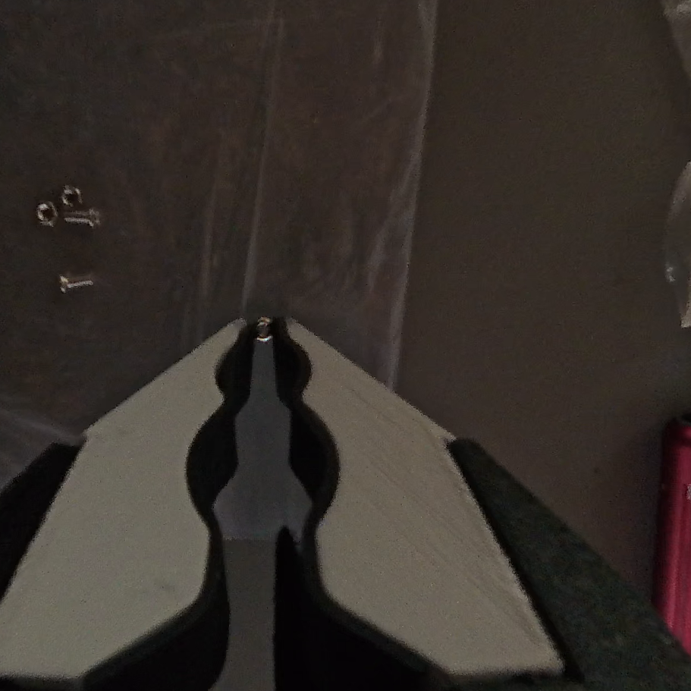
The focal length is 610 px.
### How far apart are the spot at pixel (469, 622) and the spot at pixel (400, 489) in real space, point to point?
That's roughly 0.9 inches.

### Camera-wise, the spot at pixel (350, 454) or the spot at pixel (541, 421), which is closer?
The spot at pixel (350, 454) sits closer.

### what depth is the spot at pixel (469, 622) at
Close to 2.7 inches.

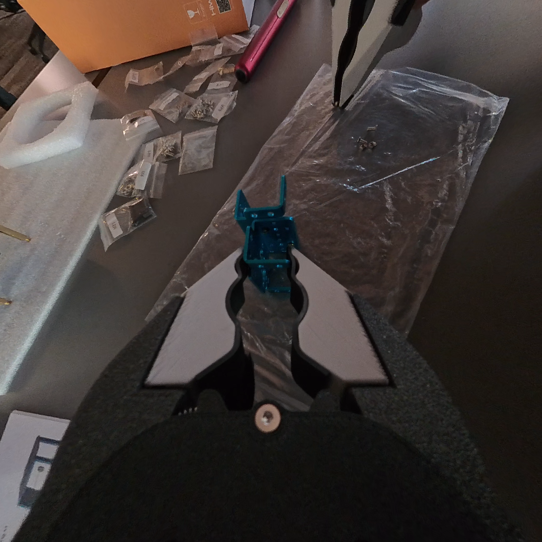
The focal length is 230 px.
### How far apart are the spot at pixel (319, 363) and the spot at pixel (485, 309) in real space, point to point?
That's roughly 5.4 inches.

### Camera-wise, the spot at pixel (319, 363) or the spot at pixel (485, 309), which is closer?
The spot at pixel (319, 363) sits closer.

### what depth is the spot at pixel (300, 292) at
Close to 3.9 inches.

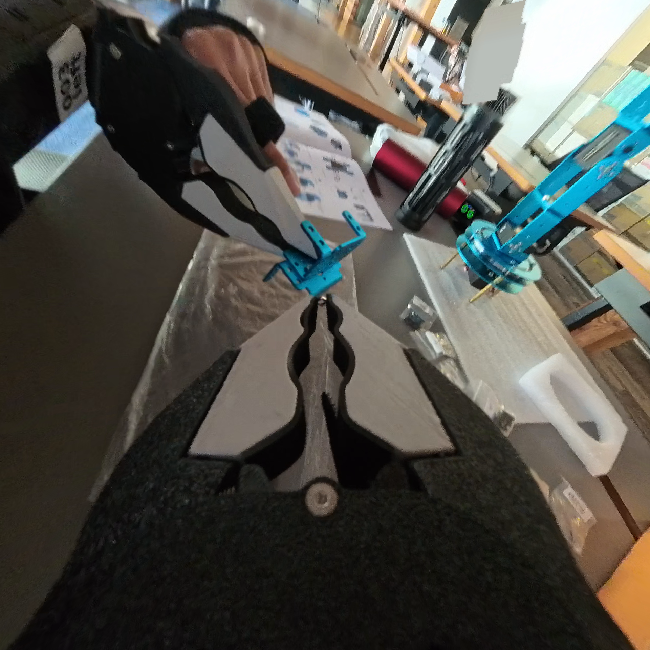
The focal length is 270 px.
### How far apart are the spot at pixel (583, 348) and the spot at pixel (498, 434) in real space, point to point?
That's roughly 108.6 inches.

### Camera-wise, the spot at pixel (583, 348) or the spot at pixel (324, 266), which is closer?
The spot at pixel (324, 266) sits closer.

### what depth is the spot at pixel (603, 105) at
Close to 137.2 inches.

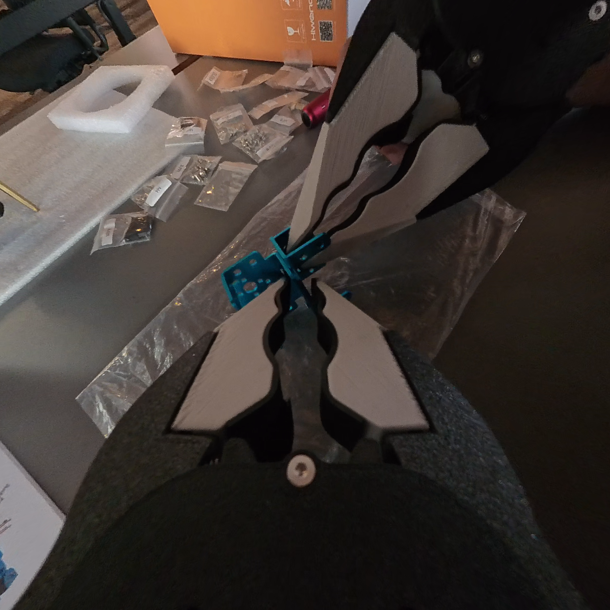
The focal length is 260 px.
### How far apart are the spot at pixel (478, 512) and the spot at pixel (331, 134) in real space, point to point?
That's roughly 5.4 inches.

### Camera-wise, the spot at pixel (478, 512) or the spot at pixel (552, 334), which is closer?
The spot at pixel (478, 512) sits closer.

### what depth is the spot at pixel (484, 489) at
Close to 2.1 inches.

